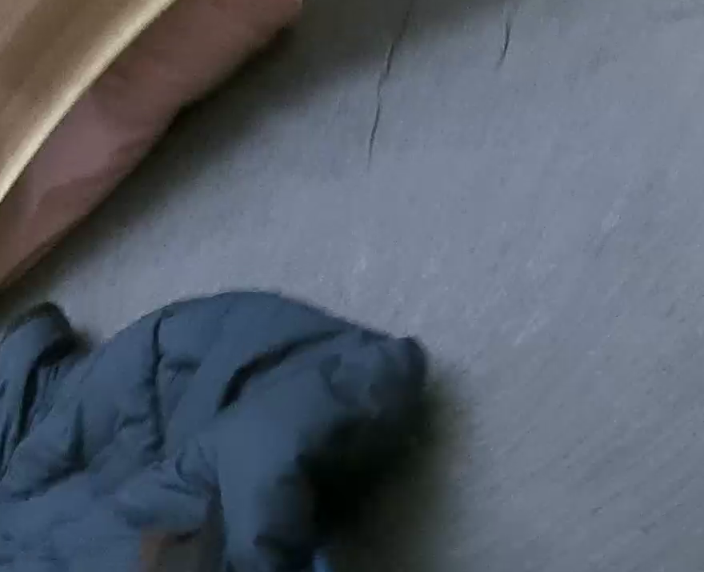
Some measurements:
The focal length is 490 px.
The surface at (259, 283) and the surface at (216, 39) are 24.1 cm apart.
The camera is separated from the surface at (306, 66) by 32.9 cm.
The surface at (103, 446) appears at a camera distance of 16.7 cm.
